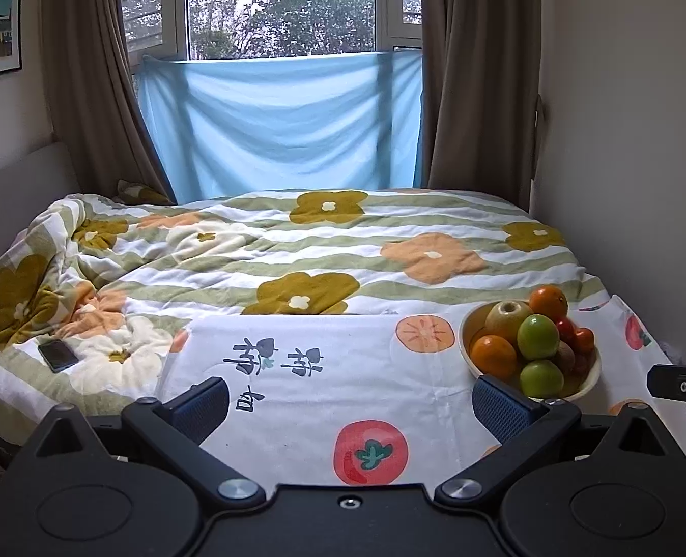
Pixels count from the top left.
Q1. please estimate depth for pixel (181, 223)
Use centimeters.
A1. Roughly 123.8 centimetres.

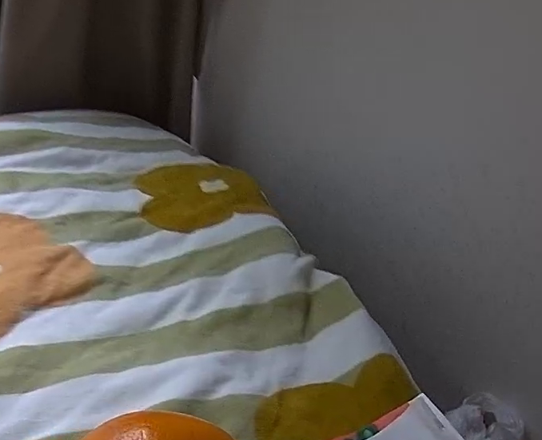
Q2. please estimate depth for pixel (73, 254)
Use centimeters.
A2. Roughly 80.3 centimetres.

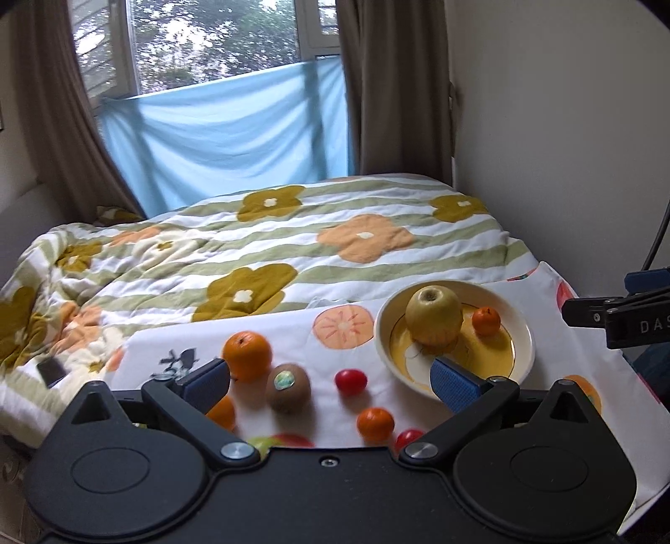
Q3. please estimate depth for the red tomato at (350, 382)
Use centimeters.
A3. Roughly 32.4 centimetres.

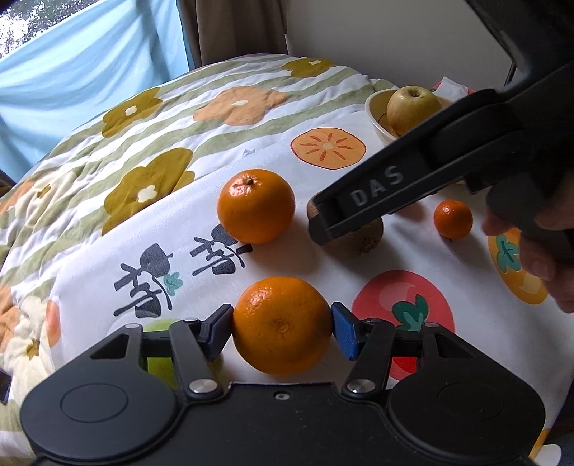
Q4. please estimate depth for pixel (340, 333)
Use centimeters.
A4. Roughly 11.9 centimetres.

